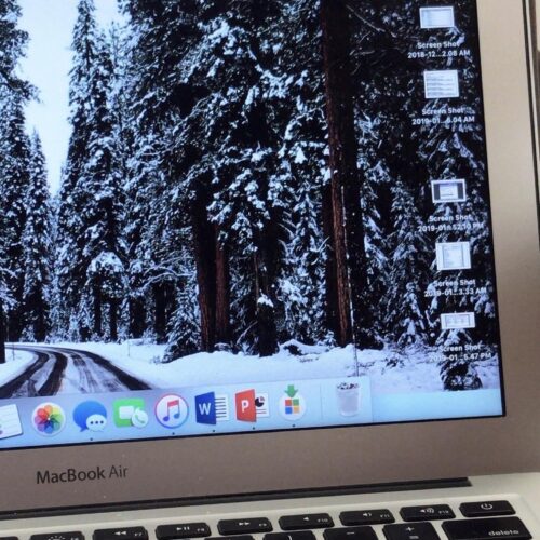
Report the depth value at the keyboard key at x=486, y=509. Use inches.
11.0 in

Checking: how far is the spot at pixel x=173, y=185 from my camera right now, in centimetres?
30.6 cm

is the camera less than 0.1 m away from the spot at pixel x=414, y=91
no

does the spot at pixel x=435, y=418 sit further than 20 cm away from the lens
yes

